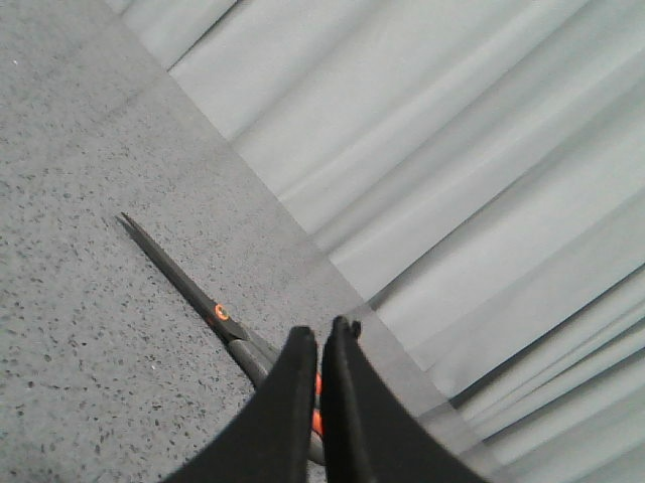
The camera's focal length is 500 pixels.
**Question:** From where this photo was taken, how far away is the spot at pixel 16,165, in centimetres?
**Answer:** Roughly 23.7 cm.

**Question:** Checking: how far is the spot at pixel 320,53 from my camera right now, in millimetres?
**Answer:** 576 mm.

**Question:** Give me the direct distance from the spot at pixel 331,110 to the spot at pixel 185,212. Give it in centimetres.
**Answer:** About 29.4 cm.

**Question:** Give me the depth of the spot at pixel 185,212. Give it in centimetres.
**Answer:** Close to 36.6 cm.

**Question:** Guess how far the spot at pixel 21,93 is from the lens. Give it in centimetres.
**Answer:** Somewhere near 28.2 cm.

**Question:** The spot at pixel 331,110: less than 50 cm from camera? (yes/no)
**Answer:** no

